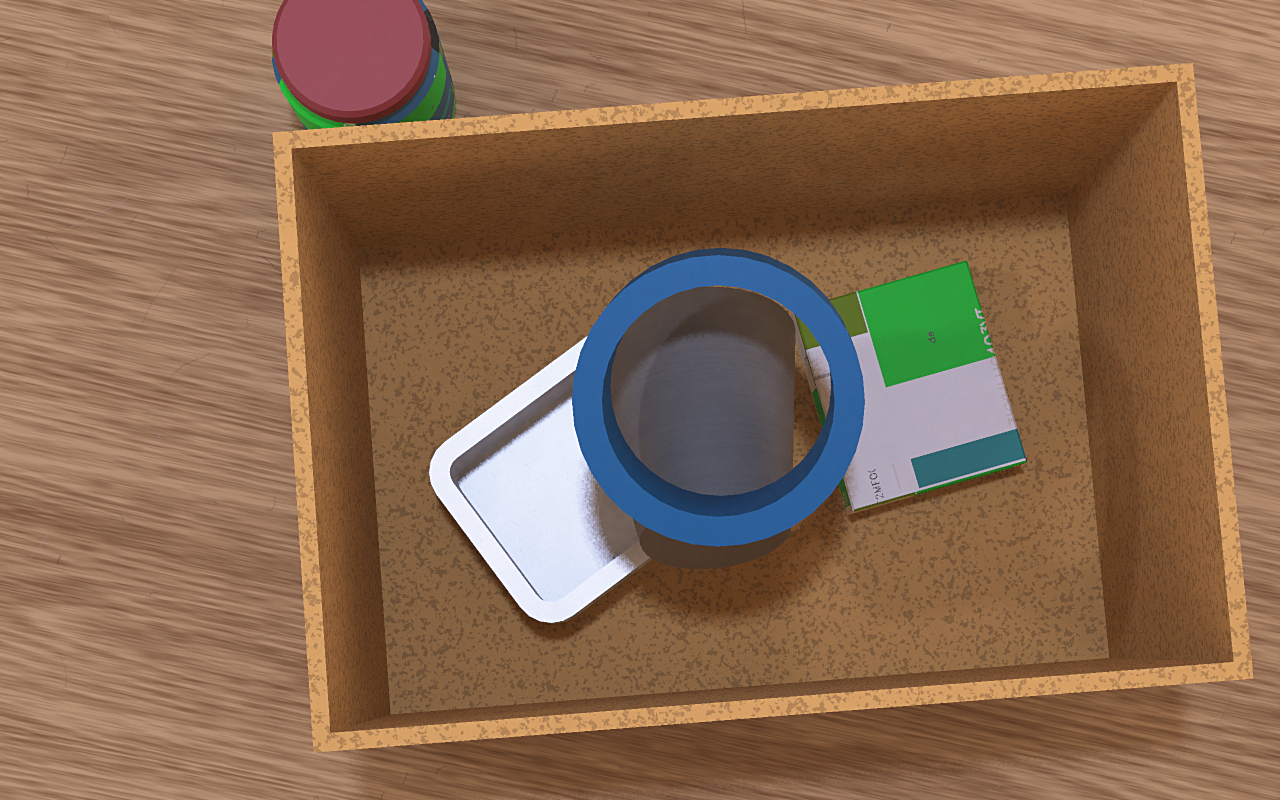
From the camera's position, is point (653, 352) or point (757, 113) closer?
point (757, 113)

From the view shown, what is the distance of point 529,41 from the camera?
3.549 ft

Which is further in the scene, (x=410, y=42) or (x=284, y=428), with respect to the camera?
(x=284, y=428)

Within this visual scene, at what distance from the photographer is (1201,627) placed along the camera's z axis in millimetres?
884

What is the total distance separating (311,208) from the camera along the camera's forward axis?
2.958 feet

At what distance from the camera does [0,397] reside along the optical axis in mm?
1067

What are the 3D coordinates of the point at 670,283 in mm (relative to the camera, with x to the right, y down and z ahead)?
(10, -38, 858)

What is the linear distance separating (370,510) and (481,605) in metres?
0.062

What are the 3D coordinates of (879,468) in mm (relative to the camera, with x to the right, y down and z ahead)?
(94, 27, 1035)

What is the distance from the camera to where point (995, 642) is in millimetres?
1057

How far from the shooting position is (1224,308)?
1.073 meters

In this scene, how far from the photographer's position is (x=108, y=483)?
3.491ft

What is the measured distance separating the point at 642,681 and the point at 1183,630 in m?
0.237

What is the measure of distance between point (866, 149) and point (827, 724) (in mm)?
250

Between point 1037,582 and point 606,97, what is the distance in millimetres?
263

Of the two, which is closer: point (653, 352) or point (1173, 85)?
point (1173, 85)

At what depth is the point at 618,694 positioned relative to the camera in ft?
3.460

